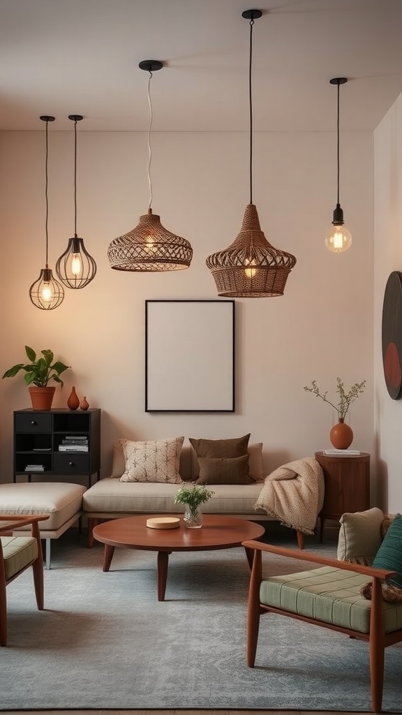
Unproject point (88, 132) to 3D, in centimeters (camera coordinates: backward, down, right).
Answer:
(-709, -203, -101)

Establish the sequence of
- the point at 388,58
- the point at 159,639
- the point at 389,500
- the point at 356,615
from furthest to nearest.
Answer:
the point at 389,500 > the point at 388,58 > the point at 159,639 > the point at 356,615

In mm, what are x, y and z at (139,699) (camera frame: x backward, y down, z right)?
(-3361, 1460, -261)

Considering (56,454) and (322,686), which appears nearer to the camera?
(322,686)

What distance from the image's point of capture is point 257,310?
704cm

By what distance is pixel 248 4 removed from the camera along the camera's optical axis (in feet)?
14.6

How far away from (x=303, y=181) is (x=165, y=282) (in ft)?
5.01

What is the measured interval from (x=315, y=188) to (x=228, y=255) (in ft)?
10.3

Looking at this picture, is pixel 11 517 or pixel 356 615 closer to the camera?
pixel 356 615

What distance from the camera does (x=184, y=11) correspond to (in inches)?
179

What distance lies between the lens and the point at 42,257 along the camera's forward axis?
711 cm

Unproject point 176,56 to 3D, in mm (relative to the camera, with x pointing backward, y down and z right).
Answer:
(-5234, -1996, -165)

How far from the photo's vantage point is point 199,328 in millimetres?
7027

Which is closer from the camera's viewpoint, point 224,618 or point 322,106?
point 224,618

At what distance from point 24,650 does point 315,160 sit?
4.86m

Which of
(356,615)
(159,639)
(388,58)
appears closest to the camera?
(356,615)

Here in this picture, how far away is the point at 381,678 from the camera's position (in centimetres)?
333

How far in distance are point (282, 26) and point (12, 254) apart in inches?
133

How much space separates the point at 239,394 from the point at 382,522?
299 cm

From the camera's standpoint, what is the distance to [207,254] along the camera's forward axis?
277 inches

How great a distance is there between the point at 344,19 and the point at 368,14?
0.14 metres

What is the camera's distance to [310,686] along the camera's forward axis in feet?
11.6

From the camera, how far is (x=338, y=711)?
329 cm
